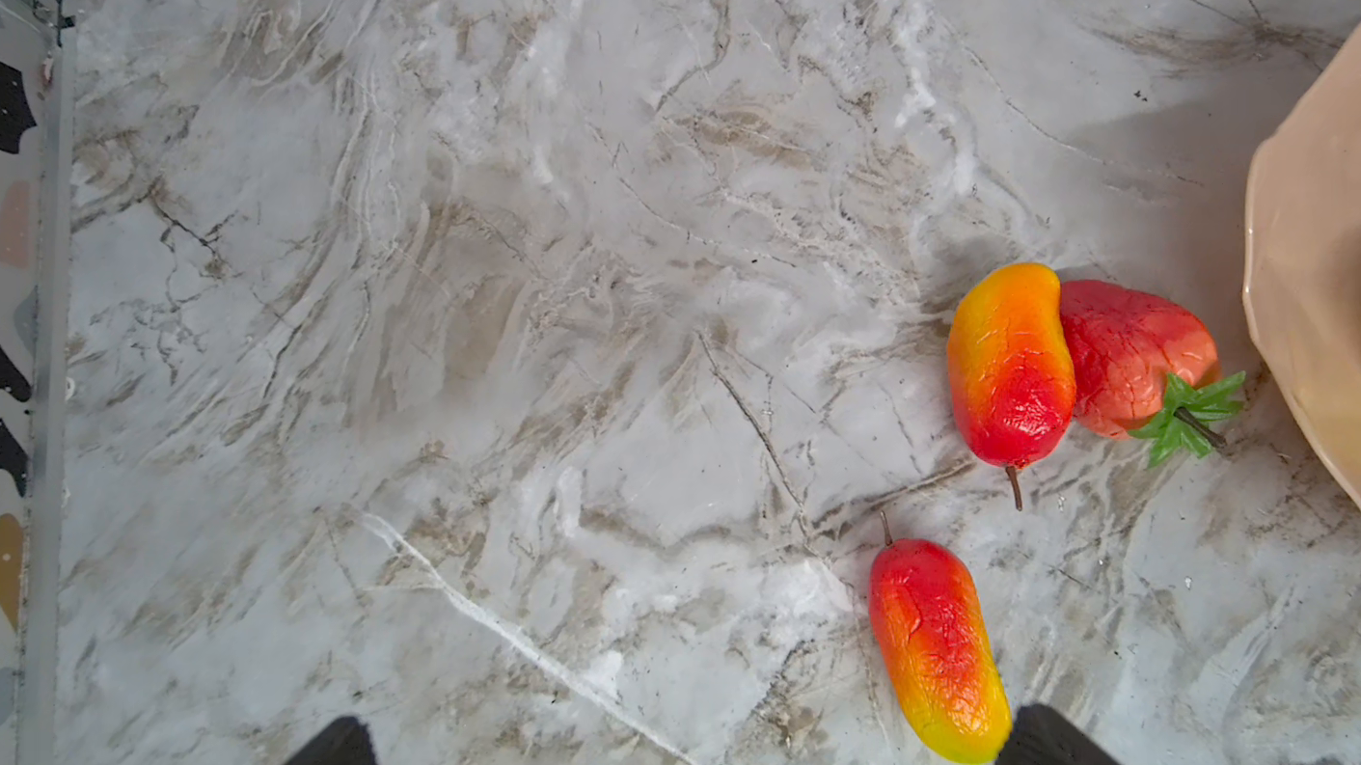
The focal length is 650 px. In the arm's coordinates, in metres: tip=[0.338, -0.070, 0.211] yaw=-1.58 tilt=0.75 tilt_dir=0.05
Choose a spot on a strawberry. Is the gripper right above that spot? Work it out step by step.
Strawberry: pixel (1126, 357)
Where the gripper would land: (714, 625)
Offset right in the image ≈ 0.164 m
Offset up in the image ≈ 0.098 m
Image right, in the arm's axes = (cos(yaw), sin(yaw)) = (cos(-1.58), sin(-1.58)) = (-0.009, -1.000)
Image up, in the arm's axes = (-sin(yaw), cos(yaw)) = (1.000, -0.009)
Move = offset right * image right + offset up * image up = 0.164 * (-0.009, -1.000) + 0.098 * (1.000, -0.009) = (0.097, -0.165) m
New position = tip + move = (0.338, -0.070) + (0.097, -0.165) = (0.435, -0.235) m
Distance to move = sqrt(0.097^2 + (-0.165)^2) = 0.191 m
Lined up (within 0.02 m)? 0.191 >= 0.02, so no
